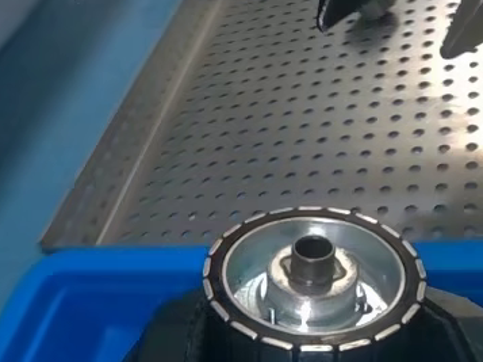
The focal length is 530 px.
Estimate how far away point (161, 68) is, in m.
0.440
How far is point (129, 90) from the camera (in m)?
0.409
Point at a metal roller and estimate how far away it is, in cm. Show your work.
Pixel: (315, 290)
Endpoints: (211, 319), (411, 319)
Size in pixels = 411 - 211 = 200 px
Actual size ≈ 3.2 cm
Distance from the camera = focal length * actual size / size in pixels = 530 * 3.2 / 200 = 8.5 cm
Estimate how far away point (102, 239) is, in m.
0.357
